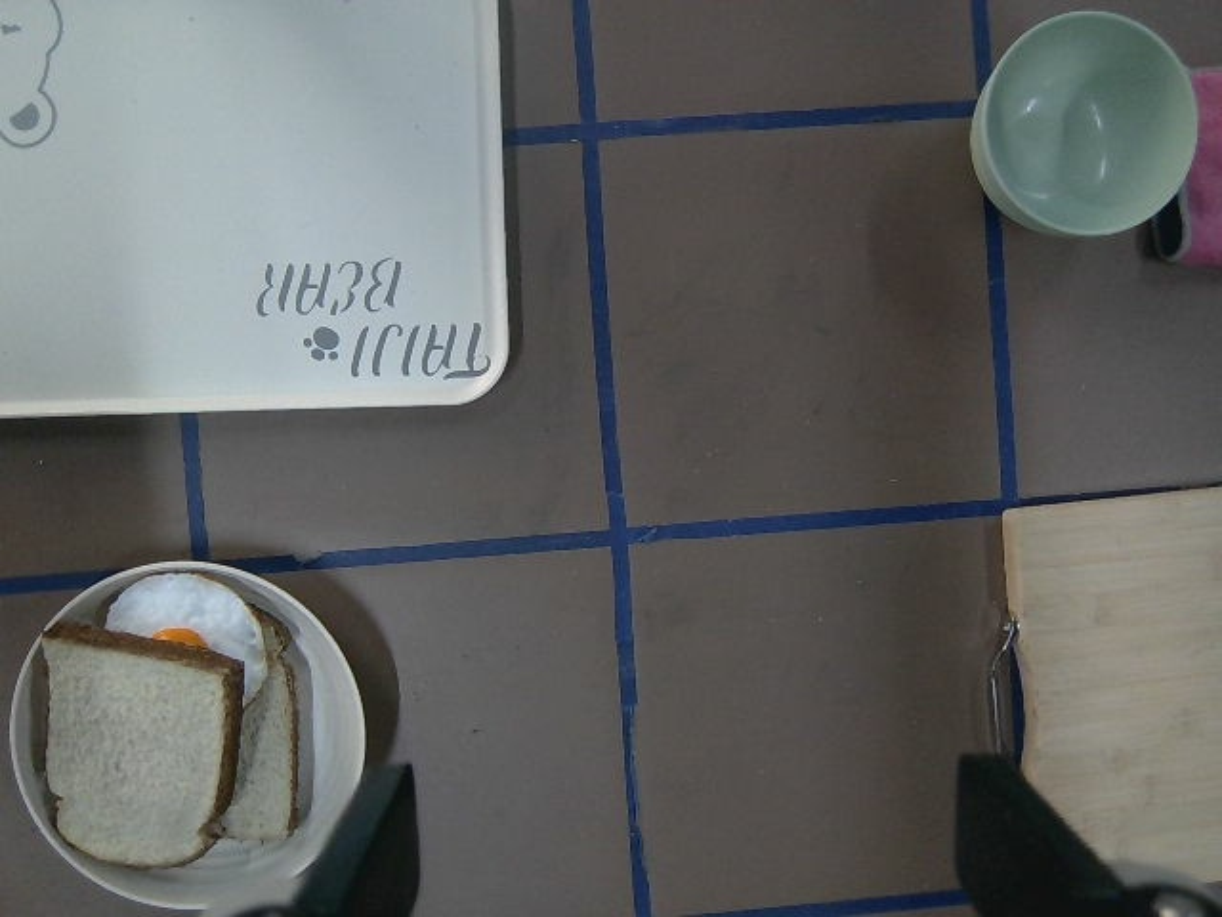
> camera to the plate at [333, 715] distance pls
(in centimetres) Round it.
About 52 cm from the camera.
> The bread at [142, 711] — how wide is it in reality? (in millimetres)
Approximately 110 mm.
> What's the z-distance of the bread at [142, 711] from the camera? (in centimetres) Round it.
48 cm, roughly.
